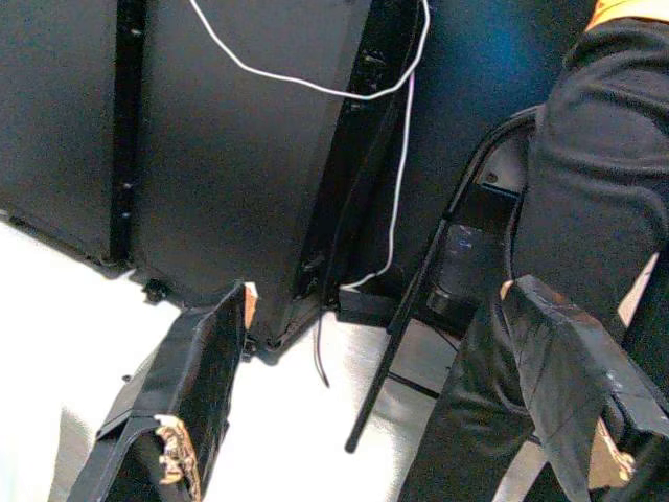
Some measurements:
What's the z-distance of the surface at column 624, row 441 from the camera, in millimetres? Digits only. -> 62
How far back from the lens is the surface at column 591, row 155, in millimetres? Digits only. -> 394
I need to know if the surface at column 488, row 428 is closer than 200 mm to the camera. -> no
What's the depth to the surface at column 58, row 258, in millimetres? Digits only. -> 1062
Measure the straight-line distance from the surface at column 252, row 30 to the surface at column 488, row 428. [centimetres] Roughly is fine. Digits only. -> 67
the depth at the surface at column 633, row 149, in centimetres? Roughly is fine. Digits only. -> 38
